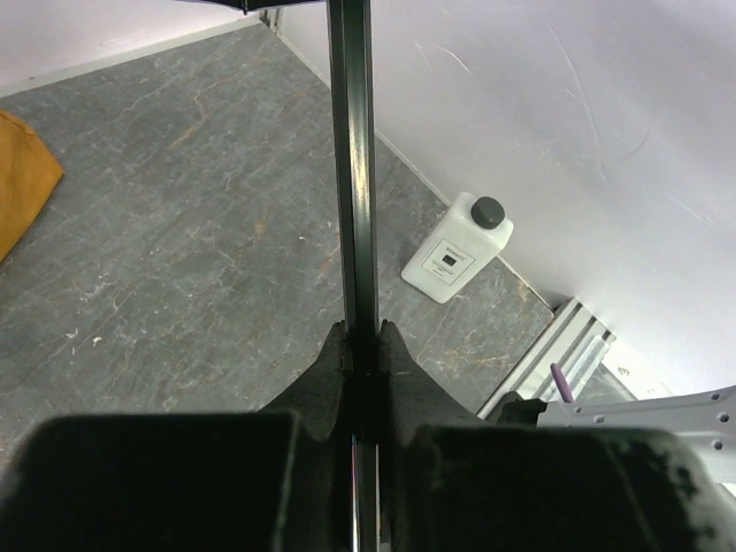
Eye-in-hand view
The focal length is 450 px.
<question>What depth would a depth sensor at the camera report for pixel (442, 392)? (in cm)</question>
<answer>Maybe 9.0 cm.</answer>
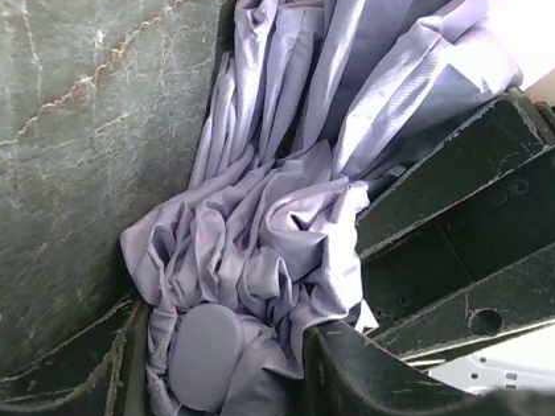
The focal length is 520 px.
<question>What depth would a depth sensor at the camera report for pixel (344, 126)? (in cm)</question>
<answer>Maybe 15.4 cm.</answer>
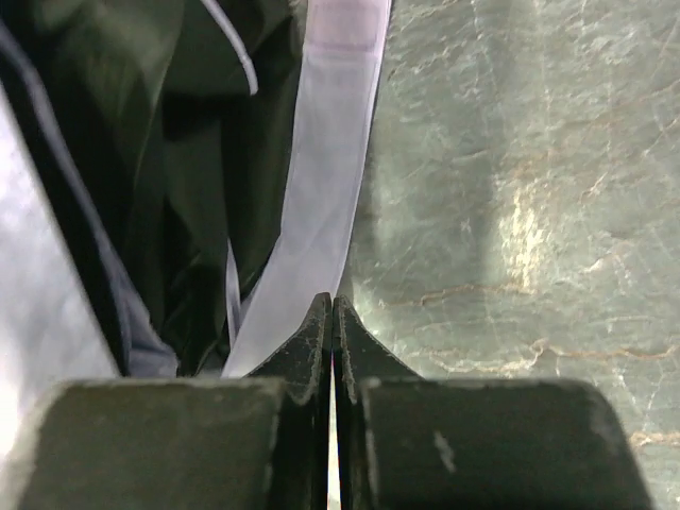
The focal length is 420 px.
<question>What depth would a depth sensor at the camera report for pixel (188, 396)? (in cm)</question>
<answer>Maybe 3.4 cm.</answer>
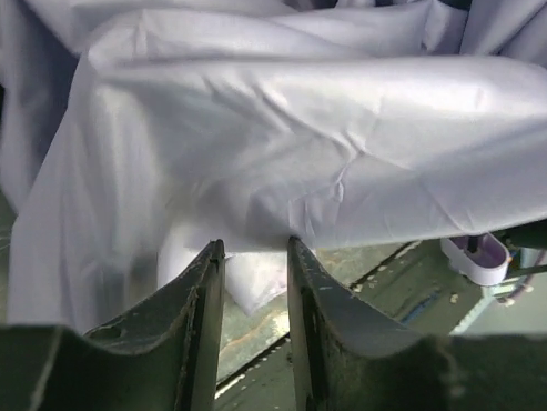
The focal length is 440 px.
<question>What depth would a depth sensor at the camera report for pixel (542, 302)? (in cm)</question>
<answer>Maybe 59.1 cm.</answer>
